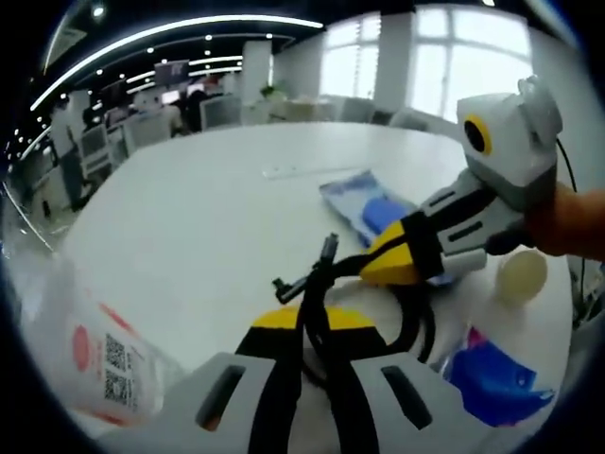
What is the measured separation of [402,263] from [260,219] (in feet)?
0.56

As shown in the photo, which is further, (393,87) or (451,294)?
(393,87)

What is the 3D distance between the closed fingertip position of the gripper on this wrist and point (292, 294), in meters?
0.01

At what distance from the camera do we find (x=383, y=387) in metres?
0.04

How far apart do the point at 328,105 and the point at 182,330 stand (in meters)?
3.23

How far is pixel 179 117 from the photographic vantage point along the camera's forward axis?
1.69 metres

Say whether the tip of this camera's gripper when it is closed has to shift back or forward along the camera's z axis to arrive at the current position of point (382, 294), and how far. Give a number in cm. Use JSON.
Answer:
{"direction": "forward", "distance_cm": 3.5}

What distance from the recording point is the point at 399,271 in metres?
0.12

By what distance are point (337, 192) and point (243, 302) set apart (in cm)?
19.0

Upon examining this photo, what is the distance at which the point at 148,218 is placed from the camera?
224 mm

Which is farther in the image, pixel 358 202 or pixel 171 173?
pixel 171 173

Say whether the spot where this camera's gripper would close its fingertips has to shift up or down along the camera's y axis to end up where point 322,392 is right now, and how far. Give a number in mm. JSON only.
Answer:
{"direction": "down", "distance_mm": 57}

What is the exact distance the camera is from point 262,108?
2.52 m

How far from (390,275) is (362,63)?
3.81 meters

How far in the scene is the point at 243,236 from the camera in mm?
210

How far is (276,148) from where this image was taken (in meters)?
0.48

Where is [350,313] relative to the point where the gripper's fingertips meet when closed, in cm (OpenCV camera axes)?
(2.3, -0.4, -3.1)

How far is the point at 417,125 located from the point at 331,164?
242.8 centimetres

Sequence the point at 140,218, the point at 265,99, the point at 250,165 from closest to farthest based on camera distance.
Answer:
the point at 140,218 → the point at 250,165 → the point at 265,99

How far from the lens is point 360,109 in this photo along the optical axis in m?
2.17

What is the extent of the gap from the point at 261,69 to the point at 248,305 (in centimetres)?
586.1

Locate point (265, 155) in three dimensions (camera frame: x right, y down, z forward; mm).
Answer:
(-105, -155, 438)

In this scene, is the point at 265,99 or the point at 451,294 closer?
the point at 451,294

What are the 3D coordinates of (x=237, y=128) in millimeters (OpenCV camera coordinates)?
(-313, -406, 754)

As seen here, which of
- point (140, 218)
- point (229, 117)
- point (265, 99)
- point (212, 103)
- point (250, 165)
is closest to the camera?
point (140, 218)

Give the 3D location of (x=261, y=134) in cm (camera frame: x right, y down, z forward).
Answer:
(-16.9, -30.2, 62.9)

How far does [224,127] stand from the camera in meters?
1.71
